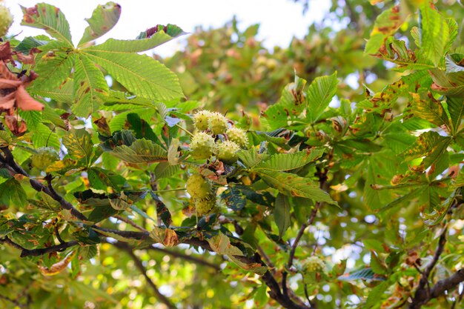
**Question:** Which has the larger distance to the camera, the green leaf at (x=139, y=74) or the brown branch at (x=302, y=232)?
A: the green leaf B: the brown branch
**Answer:** B

**Question:** distance camera the spiky chestnut bur at (x=44, y=158)
A: 851 centimeters B: 453 centimeters C: 128 centimeters D: 241 centimeters
**Answer:** C

**Question:** The brown dried leaf at (x=27, y=101) closer than 200 centimeters to the lens?
A: Yes B: No
**Answer:** A

**Question:** Give me the depth of pixel (x=133, y=70).
A: 124 centimeters B: 73 centimeters C: 43 centimeters
**Answer:** A

**Question:** Determine whether pixel (x=321, y=111) is positioned at a distance of less than 200 centimeters from the camera.
A: No B: Yes
**Answer:** B

